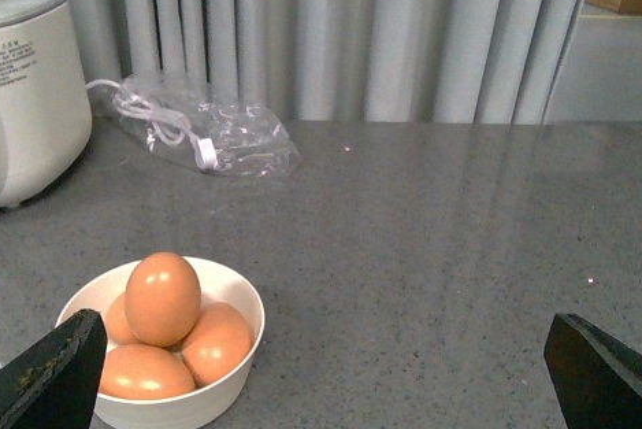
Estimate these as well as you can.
In gripper-forward terms, how far away is the white bowl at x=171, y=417 from the tips?

About 0.110 m along the axis.

What side-to-side motion aligns the claw with the white bowl?

0.059 m left, roughly.

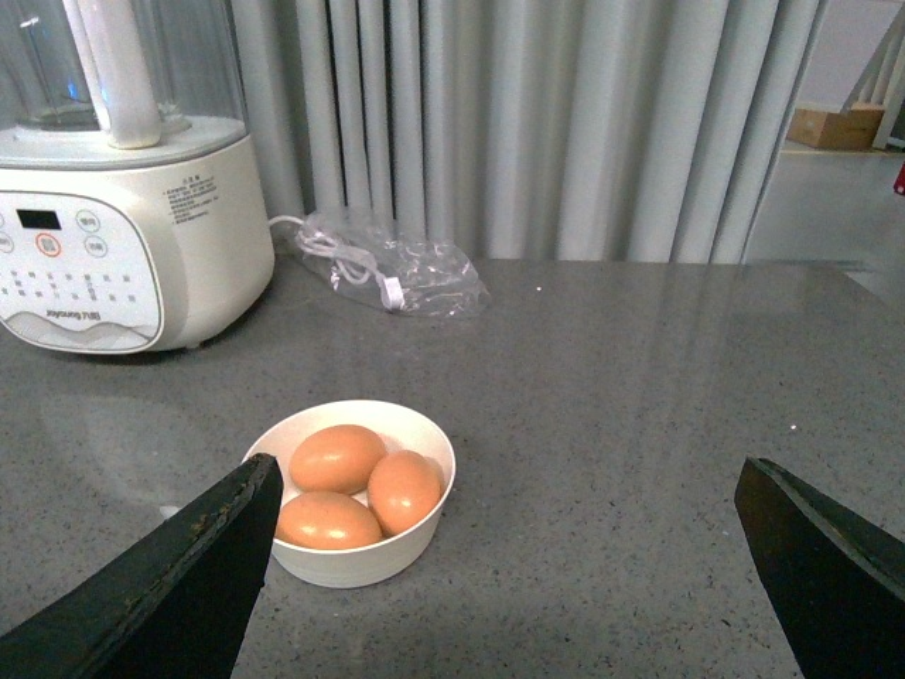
In gripper-forward terms, how far away is the white bowl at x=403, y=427 from the tips?

About 0.206 m along the axis.

What side-to-side motion aligns the claw with the white bowl?

0.040 m left, roughly.

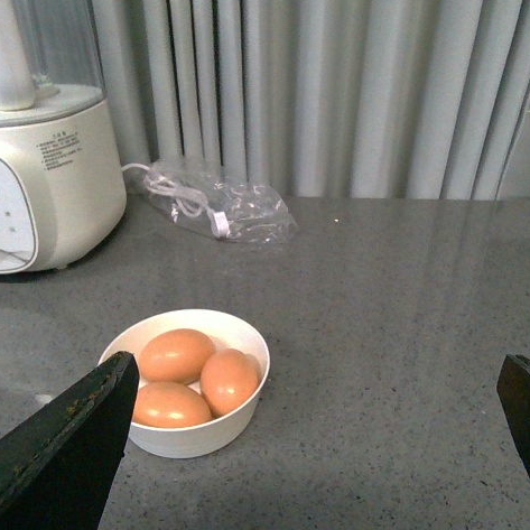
In gripper-forward terms, how far away is the white bowl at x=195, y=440 from the tips?

About 0.107 m along the axis.

What side-to-side motion aligns the claw with the white bowl?

0.057 m left, roughly.

